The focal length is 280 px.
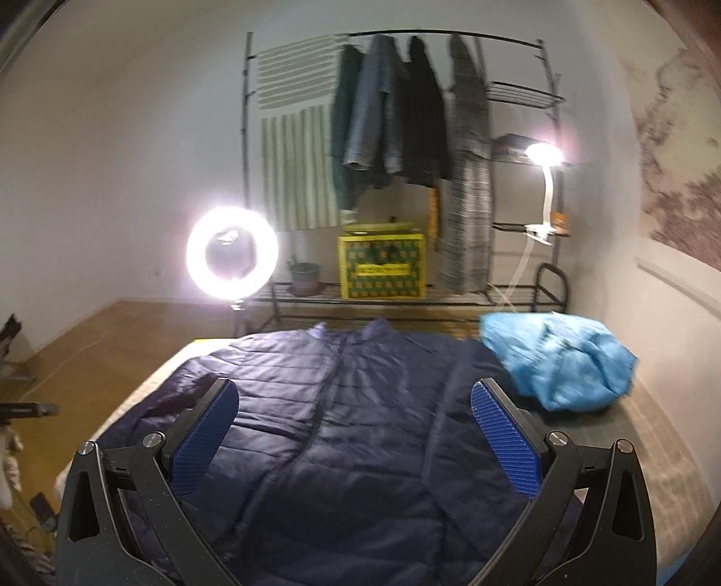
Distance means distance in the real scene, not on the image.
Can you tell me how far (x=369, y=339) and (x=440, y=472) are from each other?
397mm

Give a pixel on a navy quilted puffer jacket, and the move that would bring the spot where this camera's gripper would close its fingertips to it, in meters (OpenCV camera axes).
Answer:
[343, 433], offset (-0.021, 0.175, 0.264)

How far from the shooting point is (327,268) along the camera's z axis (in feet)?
4.366

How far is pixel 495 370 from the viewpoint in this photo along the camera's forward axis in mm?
395

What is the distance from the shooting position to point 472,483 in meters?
0.271

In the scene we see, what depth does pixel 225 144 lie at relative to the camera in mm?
1460

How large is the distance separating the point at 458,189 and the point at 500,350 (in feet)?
1.982

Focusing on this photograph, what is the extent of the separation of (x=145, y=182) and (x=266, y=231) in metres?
1.878

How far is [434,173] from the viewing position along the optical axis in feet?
2.617

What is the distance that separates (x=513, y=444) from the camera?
0.071m

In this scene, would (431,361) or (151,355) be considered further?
(151,355)

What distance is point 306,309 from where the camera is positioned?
60.81 inches

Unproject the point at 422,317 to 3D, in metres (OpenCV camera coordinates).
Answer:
(0.352, 0.106, 1.415)

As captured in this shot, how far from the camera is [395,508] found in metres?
0.257

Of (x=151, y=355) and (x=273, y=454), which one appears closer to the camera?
(x=273, y=454)

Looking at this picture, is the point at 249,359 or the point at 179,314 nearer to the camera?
the point at 249,359

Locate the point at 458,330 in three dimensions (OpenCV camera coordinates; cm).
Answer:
(51.2, 16.5, 129.7)

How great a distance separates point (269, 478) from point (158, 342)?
58.87 inches

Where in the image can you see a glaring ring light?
(232, 251)

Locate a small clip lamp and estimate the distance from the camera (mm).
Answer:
[544,154], 668 mm
